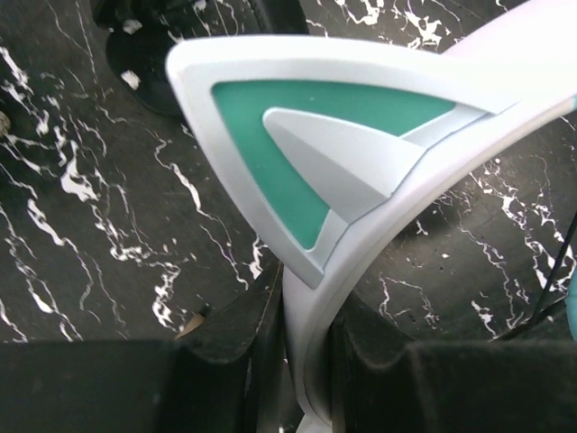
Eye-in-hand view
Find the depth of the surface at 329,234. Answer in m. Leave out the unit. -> 0.086
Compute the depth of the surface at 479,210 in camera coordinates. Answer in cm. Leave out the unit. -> 34.9
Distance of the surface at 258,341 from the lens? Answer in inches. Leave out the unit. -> 2.9
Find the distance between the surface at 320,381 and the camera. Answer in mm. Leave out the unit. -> 102
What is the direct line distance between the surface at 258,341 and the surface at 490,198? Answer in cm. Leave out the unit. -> 33.5
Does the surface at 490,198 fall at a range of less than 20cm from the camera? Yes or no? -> No.
